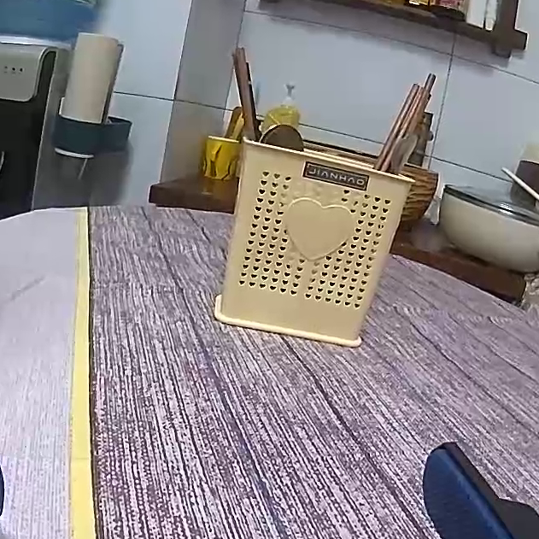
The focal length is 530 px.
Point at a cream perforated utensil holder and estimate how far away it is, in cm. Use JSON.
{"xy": [319, 219], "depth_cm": 41.1}
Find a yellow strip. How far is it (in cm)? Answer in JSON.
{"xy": [81, 439], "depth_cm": 26.5}
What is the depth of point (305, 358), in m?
0.409
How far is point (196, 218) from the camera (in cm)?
80.1
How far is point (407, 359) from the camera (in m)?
0.443
